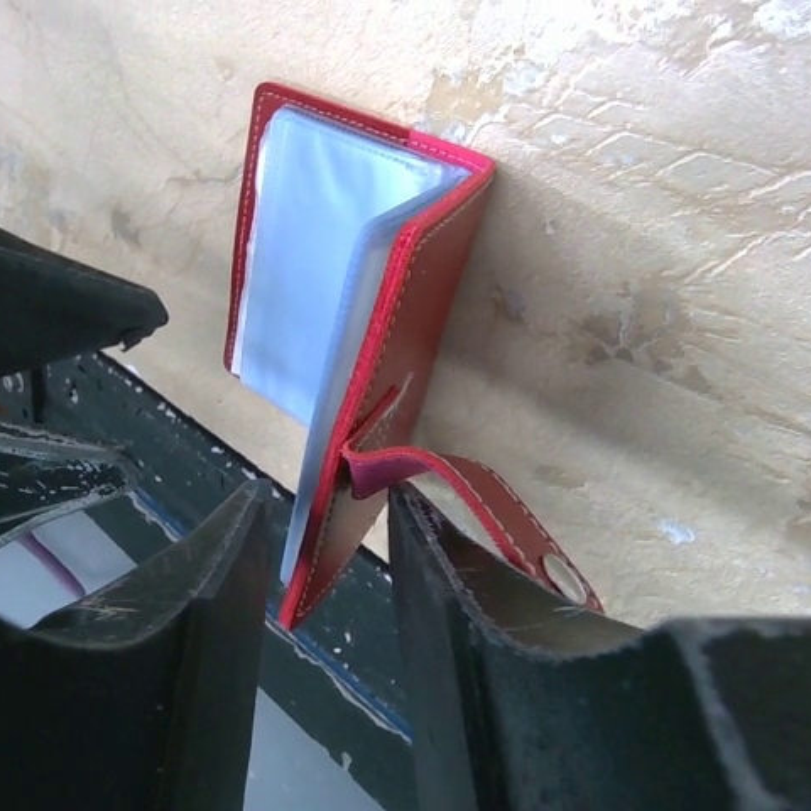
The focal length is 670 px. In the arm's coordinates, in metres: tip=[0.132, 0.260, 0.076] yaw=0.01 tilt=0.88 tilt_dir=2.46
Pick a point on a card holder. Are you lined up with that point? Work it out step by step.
Card holder: at (321, 161)
Going straight down, the gripper lands at: (326, 495)
Offset right in the image ≈ -0.050 m
Offset up in the image ≈ 0.071 m
Image right, in the arm's axes = (cos(yaw), sin(yaw)) = (cos(0.01), sin(0.01)) = (1.000, 0.010)
Image up, in the arm's axes = (-sin(yaw), cos(yaw)) = (-0.010, 1.000)
Move = offset right * image right + offset up * image up = -0.050 * (1.000, 0.010) + 0.071 * (-0.010, 1.000) = (-0.051, 0.070) m
Goal = tip + move = (0.132, 0.260) + (-0.051, 0.070) = (0.081, 0.330) m
Length of the move = sqrt((-0.051)^2 + 0.070^2) = 0.087 m
Lined up (within 0.02 m)? 0.087 >= 0.02, so no
